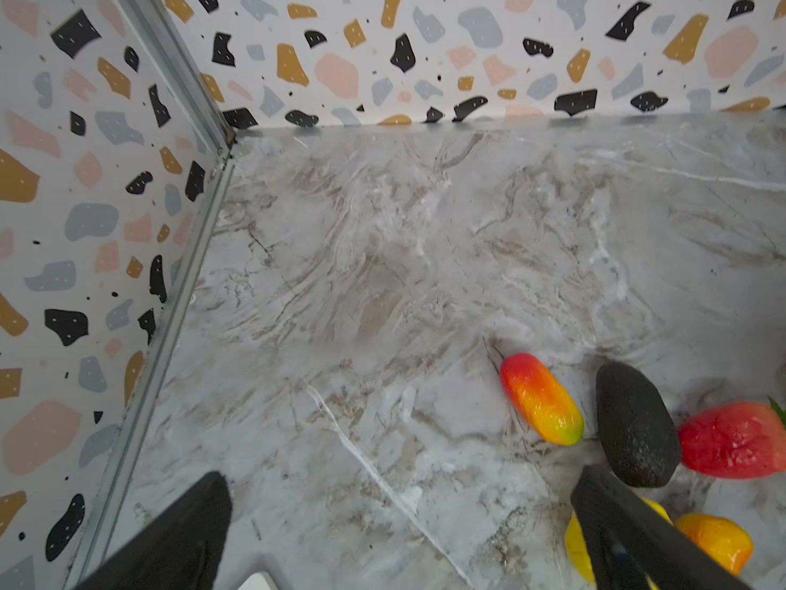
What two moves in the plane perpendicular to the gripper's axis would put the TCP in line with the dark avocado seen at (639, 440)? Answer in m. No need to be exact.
Aligning the claw with the dark avocado seen at (639, 440) in gripper coordinates takes 0.18 metres right and 0.13 metres down.
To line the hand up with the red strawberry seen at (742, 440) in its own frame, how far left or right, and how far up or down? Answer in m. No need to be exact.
Aligning the claw with the red strawberry seen at (742, 440) in the gripper's own frame takes 0.26 metres right and 0.13 metres down.
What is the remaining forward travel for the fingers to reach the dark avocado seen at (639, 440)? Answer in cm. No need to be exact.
The dark avocado seen at (639, 440): 13 centimetres.
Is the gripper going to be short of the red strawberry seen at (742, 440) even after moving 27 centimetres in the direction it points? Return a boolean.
false
